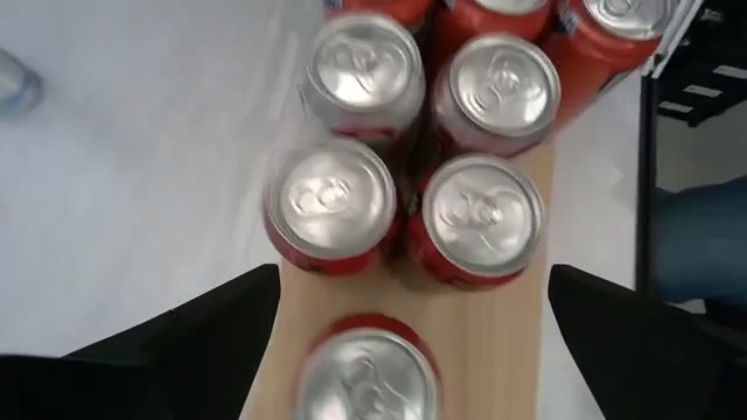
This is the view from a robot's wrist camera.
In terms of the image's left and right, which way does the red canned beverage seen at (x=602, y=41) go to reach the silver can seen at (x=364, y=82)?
Left.

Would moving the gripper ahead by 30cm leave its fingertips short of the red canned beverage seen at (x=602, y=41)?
Nope.

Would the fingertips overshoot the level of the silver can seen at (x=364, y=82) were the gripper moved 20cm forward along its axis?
Yep.

